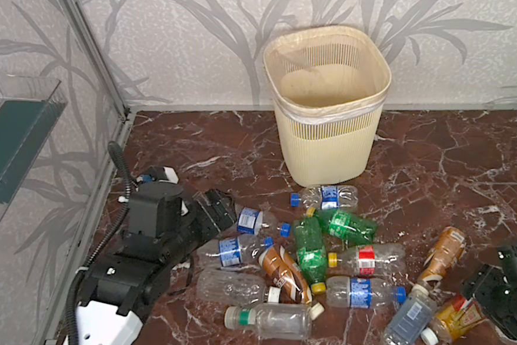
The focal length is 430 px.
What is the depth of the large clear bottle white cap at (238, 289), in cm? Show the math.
Opposite edges: (195, 289), (280, 289)
Physical size: about 16.6 cm
Size in the image = 280 - 195 = 85 px
Distance from the camera = focal length * physical size / size in the image = 430 * 16.6 / 85 = 84.0 cm
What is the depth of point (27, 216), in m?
0.884
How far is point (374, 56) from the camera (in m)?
0.948
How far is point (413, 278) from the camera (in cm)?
91.9
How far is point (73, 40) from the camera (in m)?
1.051
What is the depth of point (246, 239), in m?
0.909
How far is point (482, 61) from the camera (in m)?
1.176
